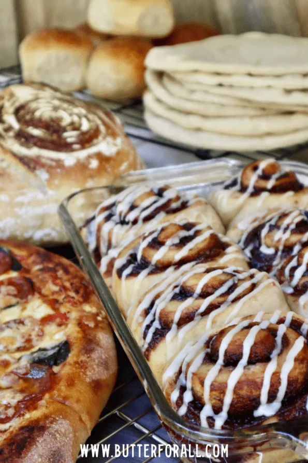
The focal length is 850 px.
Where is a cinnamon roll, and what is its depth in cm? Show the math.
Position in the image: (197, 308)
Edges: (133, 334), (273, 280)
Size in the image = sqrt((273 - 133)^2 + (334 - 280)^2) = 150 px
Actual size ≈ 9.2 cm
Distance = focal length * actual size / size in the image = 850 * 9.2 / 150 = 52.1 cm
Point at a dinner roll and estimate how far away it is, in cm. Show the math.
Position in the image: (56, 58)
Edges: (19, 54), (87, 61)
Size in the image = sqrt((87 - 19)^2 + (61 - 54)^2) = 68 px
Actual size ≈ 7.3 cm
Distance = focal length * actual size / size in the image = 850 * 7.3 / 68 = 91.2 cm
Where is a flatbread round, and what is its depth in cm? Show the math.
Position in the image: (198, 102)
Edges: (148, 86), (276, 113)
Size in the image = sqrt((276 - 148)^2 + (113 - 86)^2) = 131 px
Actual size ≈ 11.9 cm
Distance = focal length * actual size / size in the image = 850 * 11.9 / 131 = 77.2 cm
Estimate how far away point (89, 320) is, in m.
0.568
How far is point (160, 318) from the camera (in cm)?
52.4
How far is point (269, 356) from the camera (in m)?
0.482
